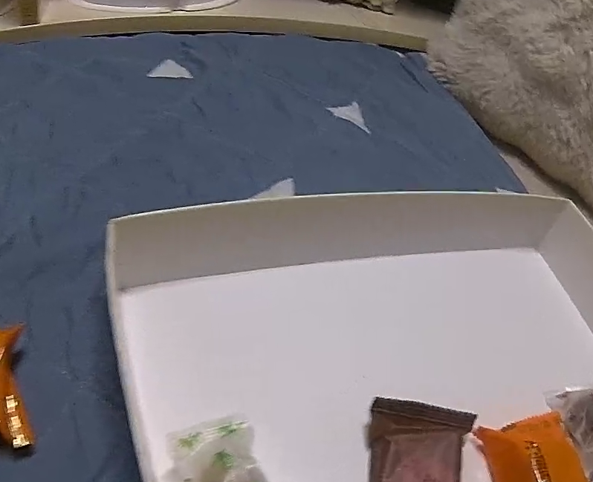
Question: Find the distance between pixel x=282, y=140 and the point seen at x=142, y=22.
Answer: around 9.0 inches

Question: What is the depth value of pixel x=308, y=479?
Answer: around 9.6 inches

Question: What's the depth of the point seen at x=142, y=22 in this frame?
Answer: around 20.4 inches

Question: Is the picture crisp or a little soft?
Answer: A little soft

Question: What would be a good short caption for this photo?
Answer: Wrapped snacks in an open white box

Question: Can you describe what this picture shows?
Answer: An open white box holding a few small wrapped packets sits on blue fabric with white triangles, with another orange packet to the left and something fluffy and pale at the upper right.

